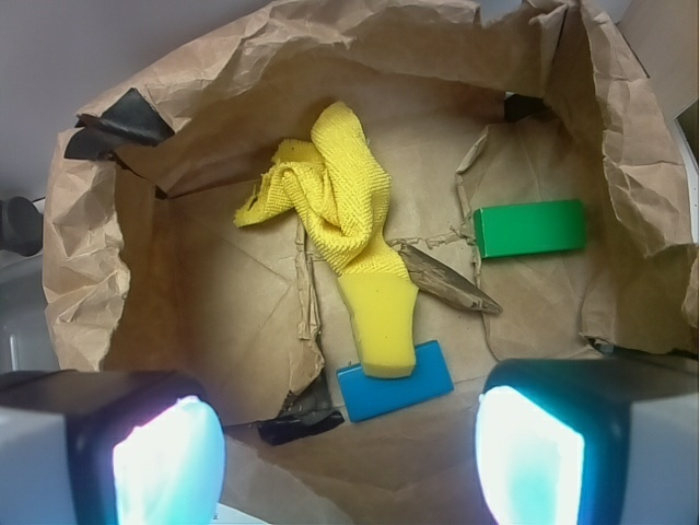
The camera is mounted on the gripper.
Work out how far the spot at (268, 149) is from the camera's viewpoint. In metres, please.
Close to 0.236 m.
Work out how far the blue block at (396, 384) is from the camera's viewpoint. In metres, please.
Roughly 0.197 m from the viewpoint.
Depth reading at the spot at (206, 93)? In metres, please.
0.150 m from the camera.
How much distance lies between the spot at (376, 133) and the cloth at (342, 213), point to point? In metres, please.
Just about 0.078 m.
